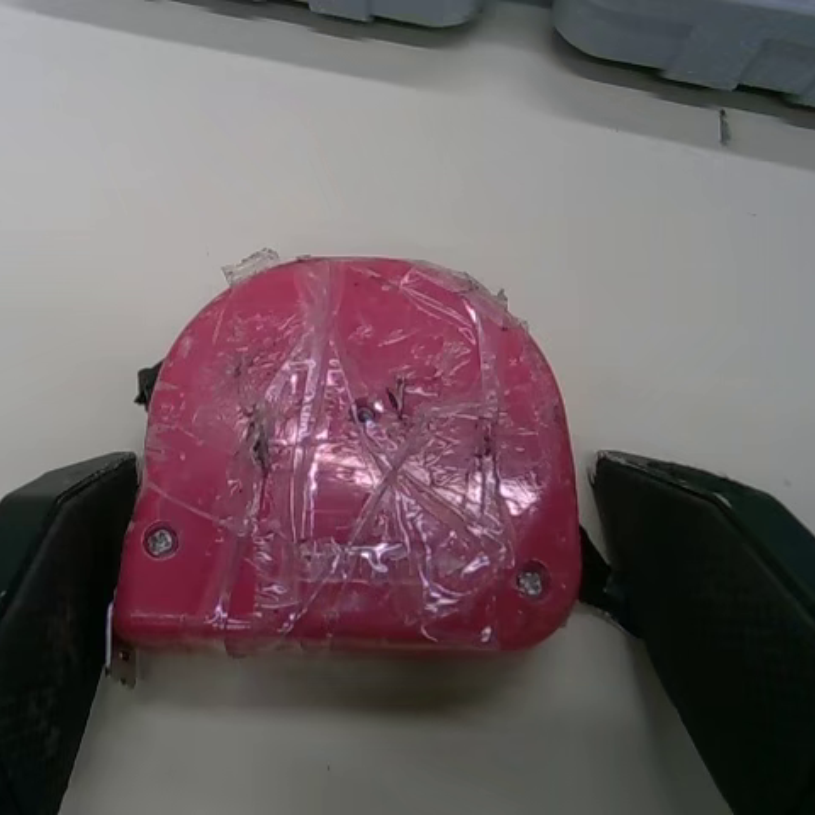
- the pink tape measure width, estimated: 5.4 centimetres.
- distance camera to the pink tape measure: 8.1 centimetres.
